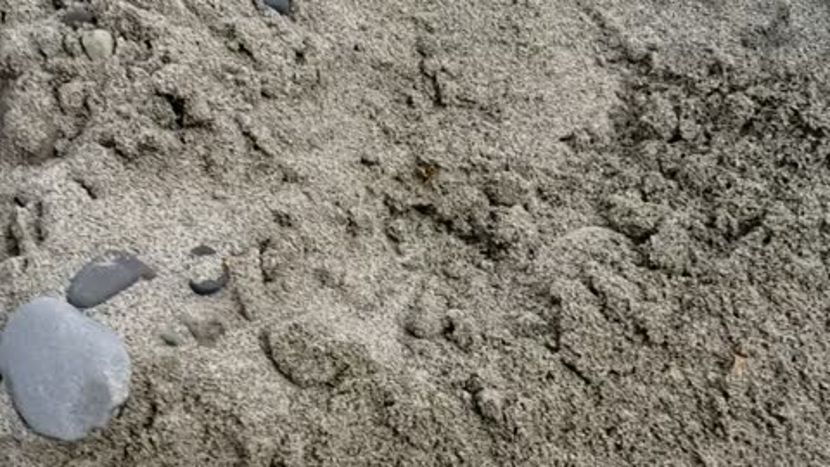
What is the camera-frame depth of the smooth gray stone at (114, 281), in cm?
54.7
